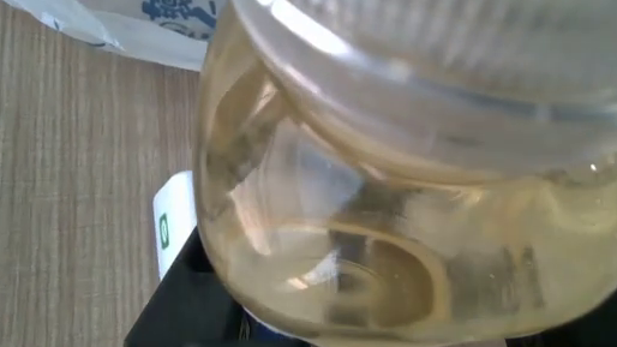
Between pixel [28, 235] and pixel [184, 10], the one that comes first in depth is pixel [28, 235].
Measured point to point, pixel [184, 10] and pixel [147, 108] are 3.1 inches apart.
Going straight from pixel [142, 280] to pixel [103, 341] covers 1.3 inches.
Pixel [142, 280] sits 8.8 inches from the camera.
